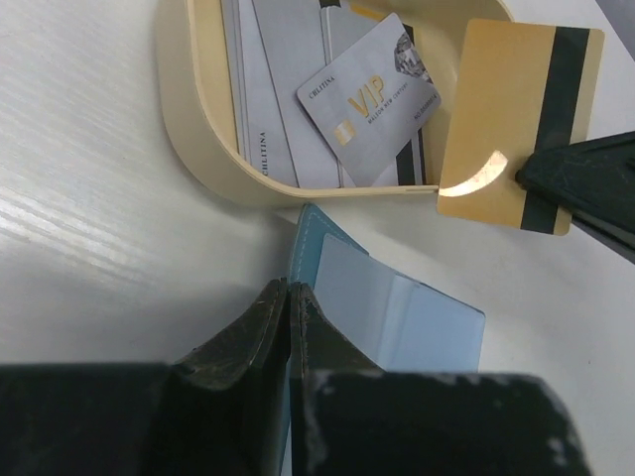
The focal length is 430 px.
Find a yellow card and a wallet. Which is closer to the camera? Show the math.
Yellow card: pixel (505, 109), depth ~ 17.4 cm
Wallet: pixel (396, 316), depth ~ 20.0 cm
Depths: 17.4 < 20.0
Closer: yellow card
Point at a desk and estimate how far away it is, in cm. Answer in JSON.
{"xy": [0, 150], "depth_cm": 13.1}
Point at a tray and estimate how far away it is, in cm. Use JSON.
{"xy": [188, 129], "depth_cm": 14.2}
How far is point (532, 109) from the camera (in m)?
0.17
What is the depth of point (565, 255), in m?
0.33
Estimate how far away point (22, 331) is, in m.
0.13
